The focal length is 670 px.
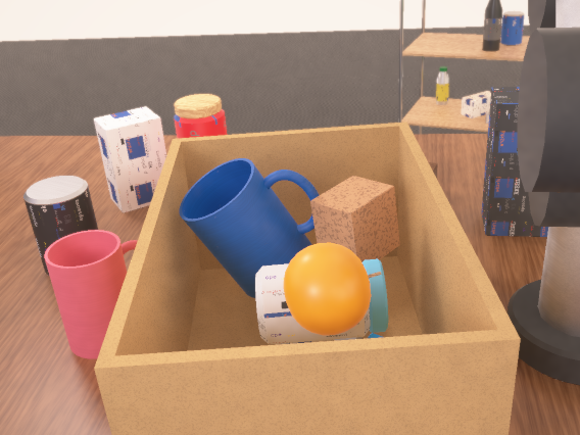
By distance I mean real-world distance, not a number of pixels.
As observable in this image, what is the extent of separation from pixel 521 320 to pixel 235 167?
1.022 feet

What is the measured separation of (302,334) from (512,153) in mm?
387

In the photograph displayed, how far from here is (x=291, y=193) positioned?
0.77 meters

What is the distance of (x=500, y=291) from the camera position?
0.74 meters

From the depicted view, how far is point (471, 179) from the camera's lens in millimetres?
990

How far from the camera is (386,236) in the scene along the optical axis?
0.64 m

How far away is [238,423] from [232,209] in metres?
0.22

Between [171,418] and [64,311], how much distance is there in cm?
27.8

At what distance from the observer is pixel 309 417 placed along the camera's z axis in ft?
1.42

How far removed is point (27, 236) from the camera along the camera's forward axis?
924 millimetres

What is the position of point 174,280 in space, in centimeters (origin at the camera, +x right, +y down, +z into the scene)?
(-11.0, 5.9, 63.4)

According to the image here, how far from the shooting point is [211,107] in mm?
903

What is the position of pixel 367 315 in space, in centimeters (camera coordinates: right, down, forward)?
(6.2, 7.9, 54.0)

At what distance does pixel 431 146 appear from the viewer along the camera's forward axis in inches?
43.62

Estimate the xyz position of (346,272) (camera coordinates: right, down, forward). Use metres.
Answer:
(0.040, 0.039, 0.475)

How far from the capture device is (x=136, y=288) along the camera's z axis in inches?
19.08

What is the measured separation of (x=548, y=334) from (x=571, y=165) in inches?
10.88
